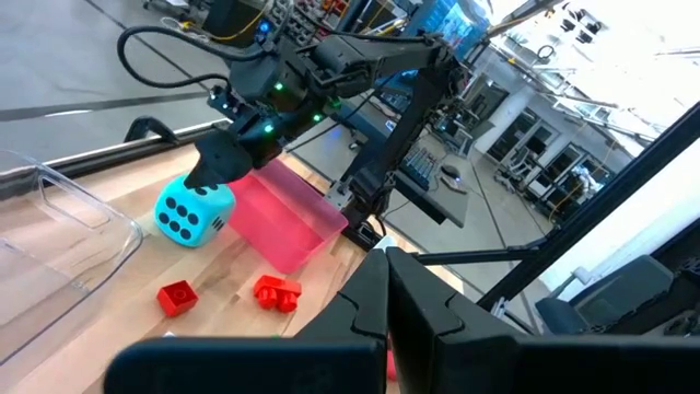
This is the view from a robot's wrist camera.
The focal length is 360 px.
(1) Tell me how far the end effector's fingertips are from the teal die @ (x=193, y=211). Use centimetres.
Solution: 43.4
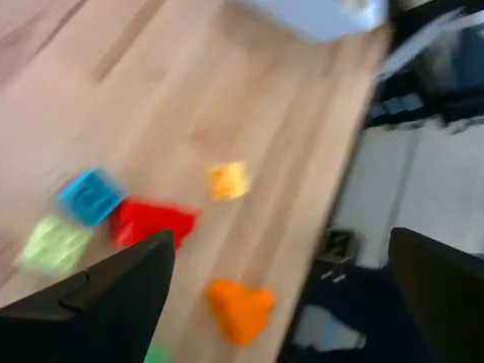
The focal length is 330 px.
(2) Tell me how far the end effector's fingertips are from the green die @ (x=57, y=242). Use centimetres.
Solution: 18.6
